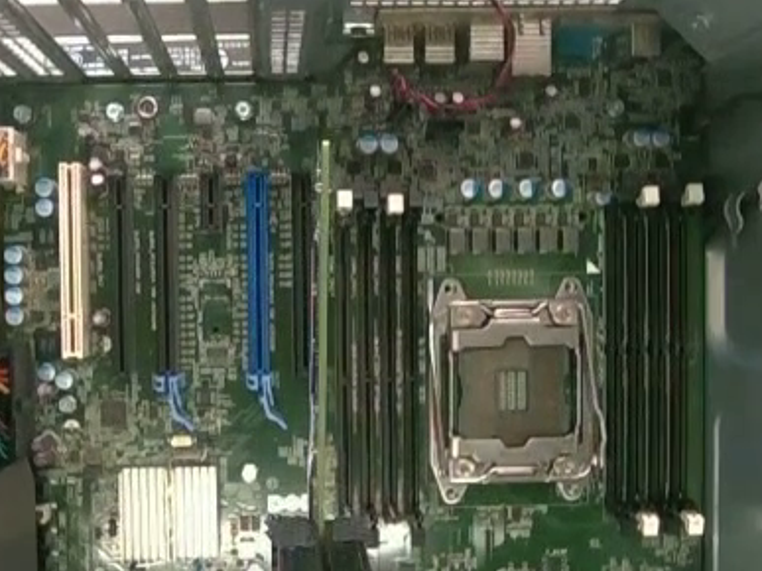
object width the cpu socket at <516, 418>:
3.0 inches
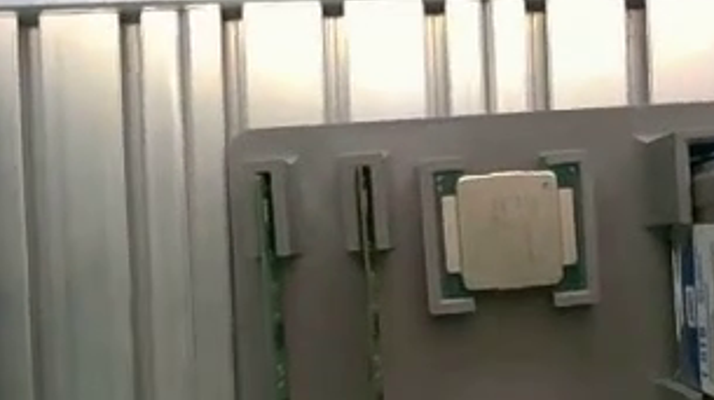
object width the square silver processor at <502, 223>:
1.7 inches
